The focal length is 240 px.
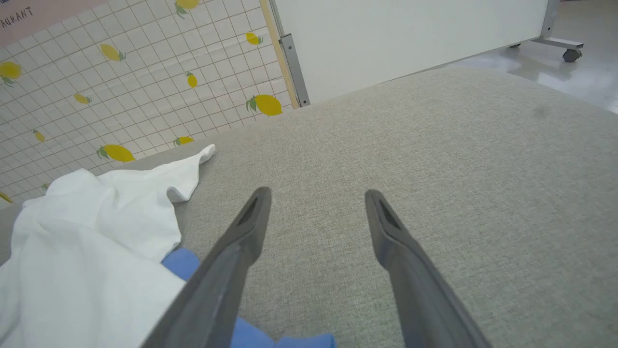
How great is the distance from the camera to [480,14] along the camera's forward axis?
95.4 centimetres

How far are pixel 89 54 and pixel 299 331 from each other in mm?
949

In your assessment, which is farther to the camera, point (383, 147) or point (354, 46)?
point (354, 46)

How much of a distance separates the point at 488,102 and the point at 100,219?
0.425 m

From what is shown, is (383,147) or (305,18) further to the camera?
(305,18)

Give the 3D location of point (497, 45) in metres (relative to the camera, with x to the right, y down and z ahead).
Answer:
(0.850, -0.580, 1.044)

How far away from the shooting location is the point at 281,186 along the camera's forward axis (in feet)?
0.719

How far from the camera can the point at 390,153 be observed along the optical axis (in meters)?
0.222

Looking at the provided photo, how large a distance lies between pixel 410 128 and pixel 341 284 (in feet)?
0.592

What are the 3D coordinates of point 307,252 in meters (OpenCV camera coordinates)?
(-0.001, 0.053, 0.159)

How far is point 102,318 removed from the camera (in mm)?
143

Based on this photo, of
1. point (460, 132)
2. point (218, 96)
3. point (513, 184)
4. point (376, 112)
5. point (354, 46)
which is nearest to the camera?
point (513, 184)

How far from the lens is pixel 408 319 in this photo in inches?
2.50

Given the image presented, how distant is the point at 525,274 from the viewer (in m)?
0.124

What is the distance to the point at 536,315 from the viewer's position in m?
0.110

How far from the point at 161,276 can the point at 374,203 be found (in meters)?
0.147

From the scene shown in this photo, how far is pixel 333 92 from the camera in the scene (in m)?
1.043
